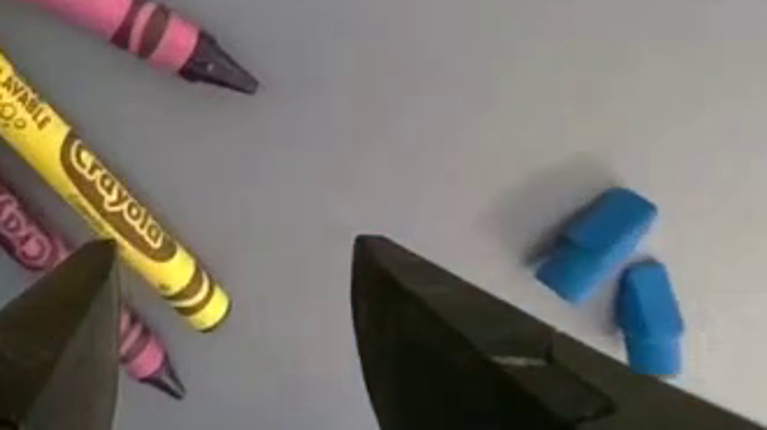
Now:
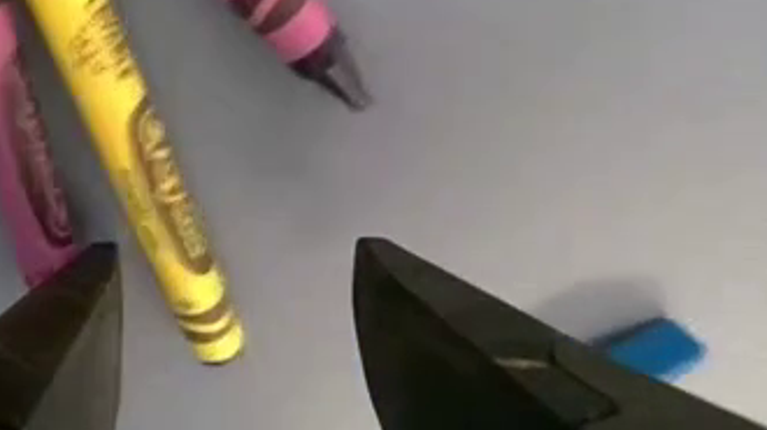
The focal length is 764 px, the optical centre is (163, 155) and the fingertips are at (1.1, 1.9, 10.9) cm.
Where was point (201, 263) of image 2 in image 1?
[165, 252]
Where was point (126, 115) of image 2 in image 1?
[57, 152]
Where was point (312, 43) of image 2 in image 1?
[186, 52]
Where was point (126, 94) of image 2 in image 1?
[51, 136]
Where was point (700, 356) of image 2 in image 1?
[653, 215]
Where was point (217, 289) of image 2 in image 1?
[187, 268]
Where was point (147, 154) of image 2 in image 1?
[87, 177]
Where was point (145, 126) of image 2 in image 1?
[77, 156]
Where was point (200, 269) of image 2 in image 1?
[166, 256]
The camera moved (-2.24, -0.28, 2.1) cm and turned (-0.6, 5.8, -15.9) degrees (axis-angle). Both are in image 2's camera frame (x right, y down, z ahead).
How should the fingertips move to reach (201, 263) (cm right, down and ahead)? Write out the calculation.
Same point in image 1: (165, 252)
Lens distortion: small
With the camera's turn undone = (165, 252) rotated by (0.6, -5.8, 15.9) degrees = (63, 231)
Shift in x = 63 - 201 = -138 px
Pixels from centre = 63 - 163 = -100 px
Depth = (focal length × move right - pixels from centre × move ahead) / shift = (764 × (-2.24) - (-100) × 2.1) / (-138) = (-1711.36 - (-210)) / (-138) = -1501.36 / (-138) = 10.9 cm
Right of the camera = (x - centre x) × depth / focal length = (201 - 163) × 10.9 / 764 = 0.5 cm
Down from the camera = (y - centre y) × depth / focal length = (263 - 155) × 10.9 / 764 = 1.5 cm
Offset = (right, down, depth) - fingertips = (0.5, 1.5, 10.9) - (1.1, 1.9, 10.9) = (-0.6, -0.4, 0.0) cm
Would closing now pinch that exact spot? yes
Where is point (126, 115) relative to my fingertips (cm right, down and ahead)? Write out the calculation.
Same point in image 1: (57, 152)
Lens distortion: small
With the camera's turn undone = (57, 152) rotated by (0.6, -5.8, 15.9) degrees = (-16, 104)
Shift in x = -16 - 126 = -142 px
Pixels from centre = -16 - 163 = -179 px
Depth = (focal length × move right - pixels from centre × move ahead) / shift = (764 × (-2.24) - (-179) × 2.1) / (-142) = (-1711.36 - (-375.9)) / (-142) = -1335.46 / (-142) = 9.4 cm
Right of the camera = (x - centre x) × depth / focal length = (126 - 163) × 9.4 / 764 = -0.5 cm
Down from the camera = (y - centre y) × depth / focal length = (115 - 155) × 9.4 / 764 = -0.5 cm
Offset = (right, down, depth) - fingertips = (-0.5, -0.5, 9.4) - (1.1, 1.9, 10.9) = (-1.6, -2.4, -1.5) cm
Would closing now pinch that exact spot? no
